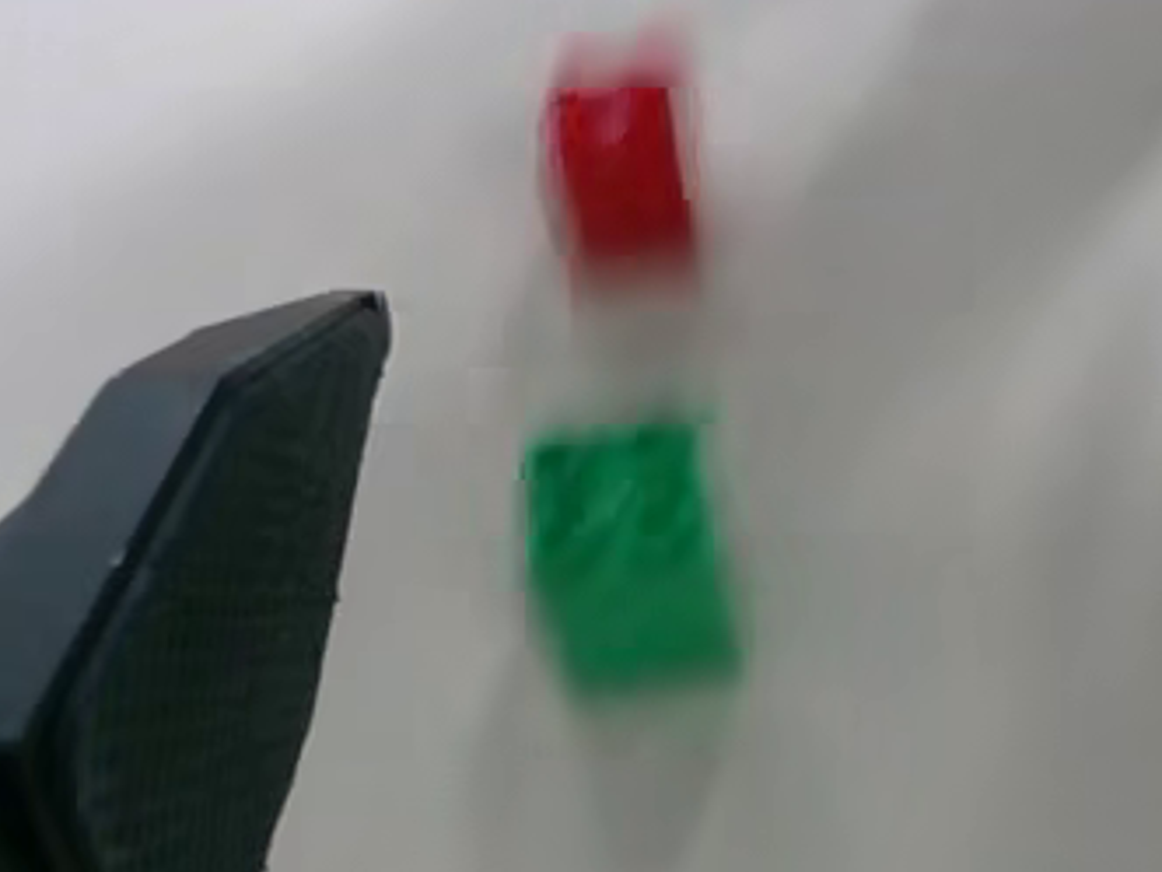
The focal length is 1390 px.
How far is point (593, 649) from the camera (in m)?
0.236
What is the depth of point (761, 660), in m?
0.242
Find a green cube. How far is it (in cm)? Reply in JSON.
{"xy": [628, 569], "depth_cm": 22.2}
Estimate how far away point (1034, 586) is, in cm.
24.6
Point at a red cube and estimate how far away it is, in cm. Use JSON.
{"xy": [621, 169], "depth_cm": 31.3}
